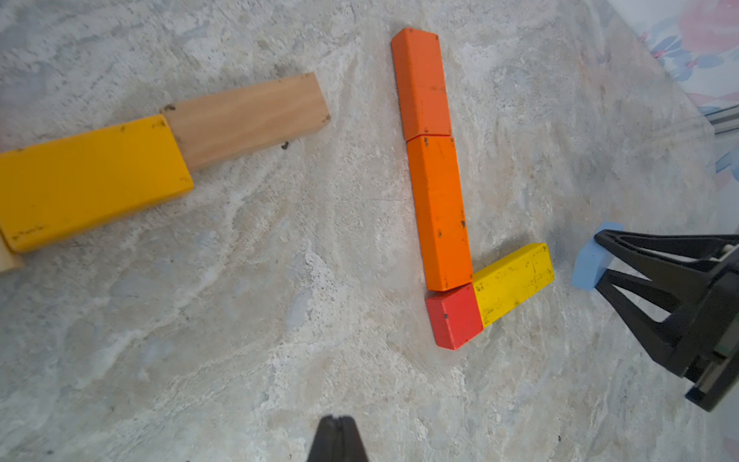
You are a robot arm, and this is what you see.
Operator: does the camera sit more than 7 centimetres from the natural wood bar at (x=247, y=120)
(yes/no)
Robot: yes
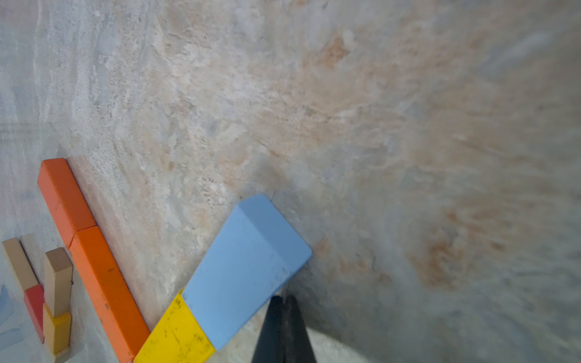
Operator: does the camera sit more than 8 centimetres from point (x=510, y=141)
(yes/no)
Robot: no
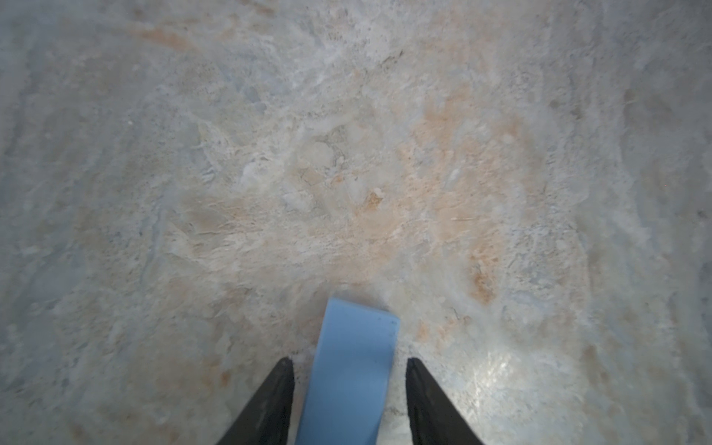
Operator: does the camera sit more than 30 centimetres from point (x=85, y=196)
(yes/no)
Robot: no
